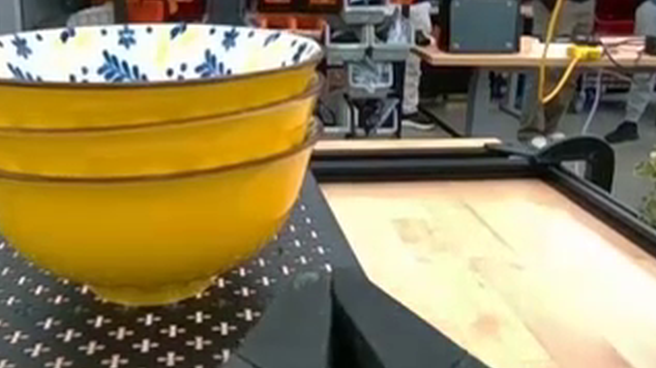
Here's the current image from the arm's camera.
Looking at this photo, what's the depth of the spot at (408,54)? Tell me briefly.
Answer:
The estimated depth of the spot at (408,54) from the camera is 3.11 metres.
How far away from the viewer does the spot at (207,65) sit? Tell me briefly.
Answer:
From the viewpoint of this photo, the spot at (207,65) is 0.27 metres away.
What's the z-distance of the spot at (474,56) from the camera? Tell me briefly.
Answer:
From where the picture was taken, the spot at (474,56) is about 2.97 metres away.
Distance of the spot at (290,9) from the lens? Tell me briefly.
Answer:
The camera sees the spot at (290,9) at a depth of 3.17 metres.
